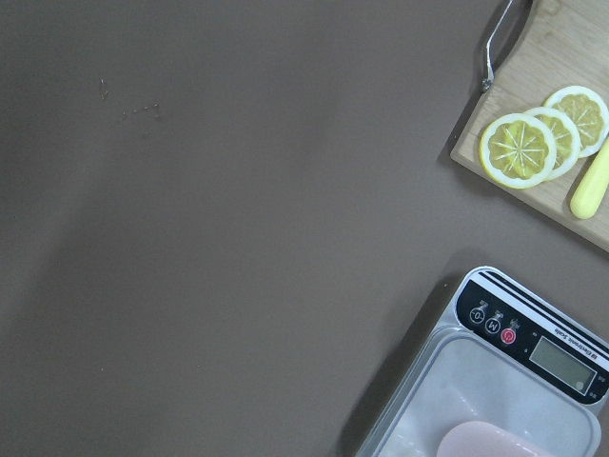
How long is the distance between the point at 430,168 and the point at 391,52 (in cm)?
9.9

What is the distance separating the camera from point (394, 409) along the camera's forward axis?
1.037 ft

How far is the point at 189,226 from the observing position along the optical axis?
1.123 ft

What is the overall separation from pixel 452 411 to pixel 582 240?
18.2 centimetres

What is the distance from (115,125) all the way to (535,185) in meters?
0.326

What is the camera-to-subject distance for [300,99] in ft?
1.159

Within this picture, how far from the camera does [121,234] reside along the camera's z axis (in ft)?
1.109

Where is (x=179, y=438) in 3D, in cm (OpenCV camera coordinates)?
(-9.5, 15.7, 33.5)

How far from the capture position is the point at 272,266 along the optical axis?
1.135 ft

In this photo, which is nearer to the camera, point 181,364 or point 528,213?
point 181,364

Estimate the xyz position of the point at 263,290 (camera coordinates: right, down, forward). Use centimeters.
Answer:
(-3.3, 4.7, 34.5)

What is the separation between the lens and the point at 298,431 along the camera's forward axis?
0.342 metres

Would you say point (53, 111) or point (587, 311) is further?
point (587, 311)

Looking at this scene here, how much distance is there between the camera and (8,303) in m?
0.329

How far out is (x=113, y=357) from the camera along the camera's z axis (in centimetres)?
33.4

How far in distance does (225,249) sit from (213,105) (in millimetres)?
114

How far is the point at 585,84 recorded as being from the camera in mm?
355

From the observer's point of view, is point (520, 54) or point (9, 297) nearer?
point (9, 297)

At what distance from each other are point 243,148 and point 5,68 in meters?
0.191

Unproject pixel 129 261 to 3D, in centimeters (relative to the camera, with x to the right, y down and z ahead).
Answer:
(-13.3, 2.3, 33.8)

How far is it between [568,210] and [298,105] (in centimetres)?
23.0
